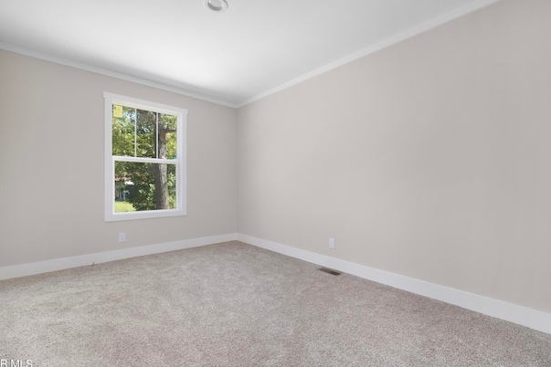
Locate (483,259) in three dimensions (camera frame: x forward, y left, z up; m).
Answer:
(2.14, -1.70, -0.62)

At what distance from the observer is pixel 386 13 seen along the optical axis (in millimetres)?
2378

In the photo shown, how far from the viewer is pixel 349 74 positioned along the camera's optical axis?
124 inches

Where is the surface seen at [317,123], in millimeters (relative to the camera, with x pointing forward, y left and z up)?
(3506, -553, 788)

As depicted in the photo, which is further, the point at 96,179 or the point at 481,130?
the point at 96,179

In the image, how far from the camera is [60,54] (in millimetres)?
3137

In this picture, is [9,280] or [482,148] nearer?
[482,148]

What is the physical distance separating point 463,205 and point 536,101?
90cm

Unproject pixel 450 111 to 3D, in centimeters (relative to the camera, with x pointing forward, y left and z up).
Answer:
(234, -154, 63)

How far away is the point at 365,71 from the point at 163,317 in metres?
3.12

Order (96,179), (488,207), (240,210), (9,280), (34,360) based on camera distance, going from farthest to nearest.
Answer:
1. (240,210)
2. (96,179)
3. (9,280)
4. (488,207)
5. (34,360)

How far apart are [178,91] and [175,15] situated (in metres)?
1.93

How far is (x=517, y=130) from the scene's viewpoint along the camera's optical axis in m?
2.00

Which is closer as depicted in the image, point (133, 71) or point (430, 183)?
point (430, 183)

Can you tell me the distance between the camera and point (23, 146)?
300 centimetres

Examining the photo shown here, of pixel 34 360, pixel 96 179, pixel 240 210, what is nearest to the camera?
pixel 34 360

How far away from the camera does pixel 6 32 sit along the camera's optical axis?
2.69 metres

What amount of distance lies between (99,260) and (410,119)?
4.08m

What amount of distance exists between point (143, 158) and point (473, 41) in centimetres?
407

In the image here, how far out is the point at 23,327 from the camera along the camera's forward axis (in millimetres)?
1912

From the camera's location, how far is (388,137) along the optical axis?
109 inches

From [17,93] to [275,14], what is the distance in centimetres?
297

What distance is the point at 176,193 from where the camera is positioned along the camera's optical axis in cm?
433
